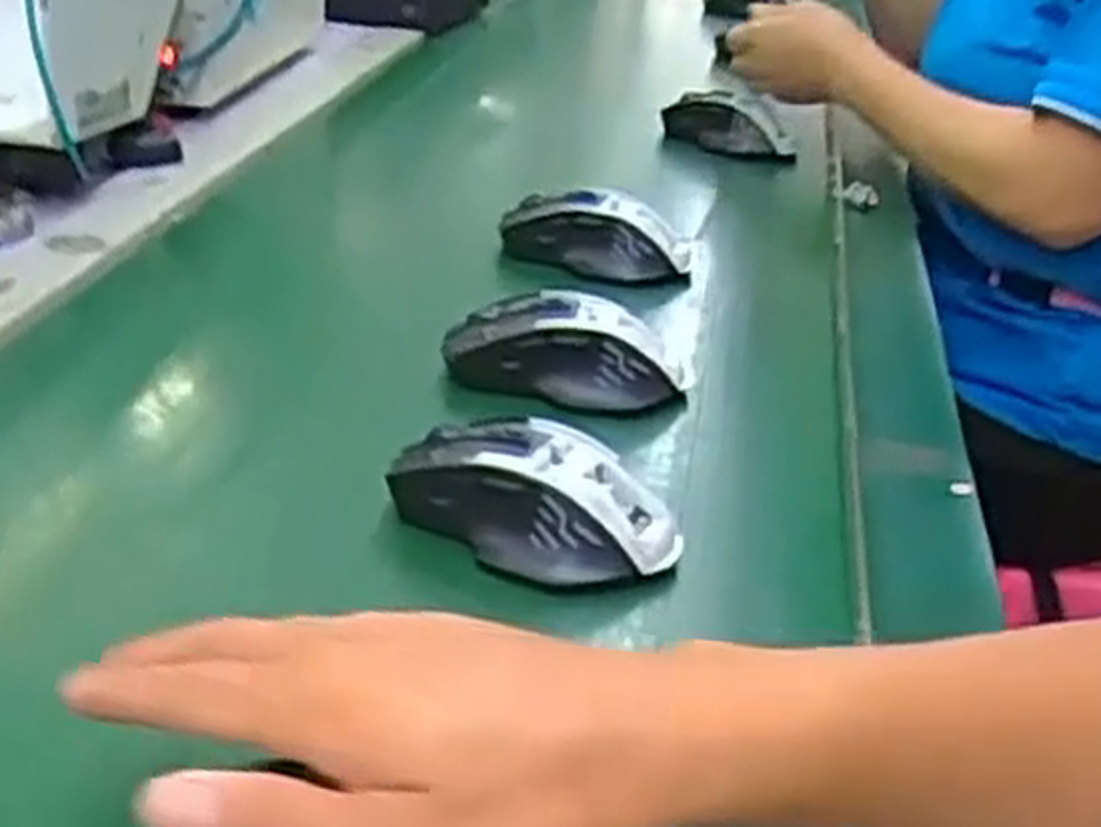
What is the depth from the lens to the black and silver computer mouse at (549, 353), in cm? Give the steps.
Opposite edges: (444, 336), (686, 389)
Real size across the view ≈ 11.8 cm
Size in pixels = √((686 - 444)² + (389 - 336)²) = 248 px
Focal length ≈ 1400 px
Depth = focal length · real size / size in pixels = 1400 · 11.8 / 248 = 66.6 cm
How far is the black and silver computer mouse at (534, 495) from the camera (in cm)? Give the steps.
Opposite edges: (425, 435), (668, 576)
Real size across the view ≈ 10.7 cm
Size in pixels = √((668 - 425)² + (576 - 435)²) = 281 px
Depth = focal length · real size / size in pixels = 1400 · 10.7 / 281 = 53.3 cm
